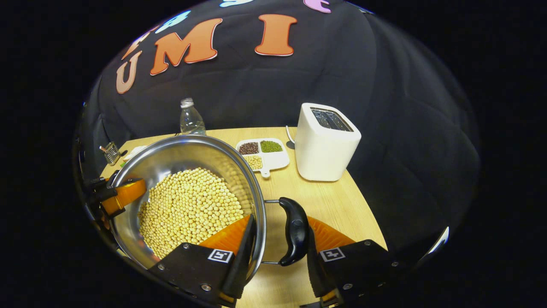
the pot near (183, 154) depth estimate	20.6 cm
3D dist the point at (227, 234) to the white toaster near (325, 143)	24.9 cm
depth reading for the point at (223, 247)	7.7 cm
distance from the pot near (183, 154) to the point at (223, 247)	19.5 cm
